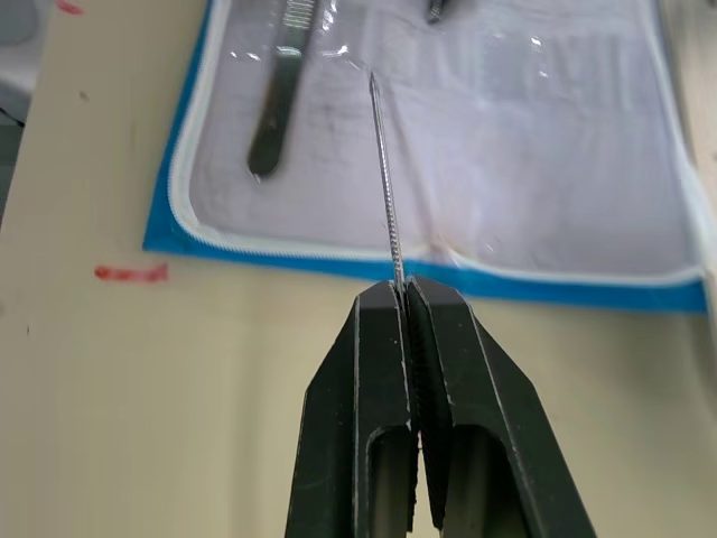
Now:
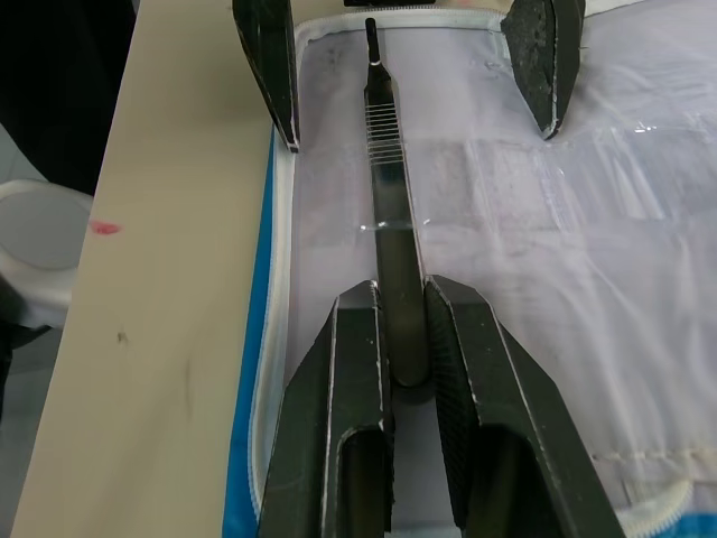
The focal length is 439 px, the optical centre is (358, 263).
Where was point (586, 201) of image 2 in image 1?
[440, 75]
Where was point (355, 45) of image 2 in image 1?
out of view
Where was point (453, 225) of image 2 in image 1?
[342, 68]
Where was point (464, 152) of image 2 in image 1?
[367, 16]
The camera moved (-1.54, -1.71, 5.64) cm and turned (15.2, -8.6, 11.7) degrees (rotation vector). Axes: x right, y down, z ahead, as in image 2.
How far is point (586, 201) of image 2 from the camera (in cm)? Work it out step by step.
Match in image 1: (440, 75)
Lens distortion: small
With the camera's turn undone = (440, 75) rotated by (-15.2, 8.6, -11.7) degrees = (474, 179)
Disparity in x = 474 − 586 = -112 px
Pixels from centre = 474 − 358 = 116 px
Depth = (focal length × move right − pixels from centre × move ahead) ÷ disparity = (439 × (-1.54) − 116 × 5.64) ÷ (-112) = (-676.06 − 654.24) ÷ (-112) = -1330.3 ÷ (-112) = 11.9 cm
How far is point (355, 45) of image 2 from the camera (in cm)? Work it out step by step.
Match in image 1: out of view, so can't triangulate
Estimated depth ≈ 15.3 cm
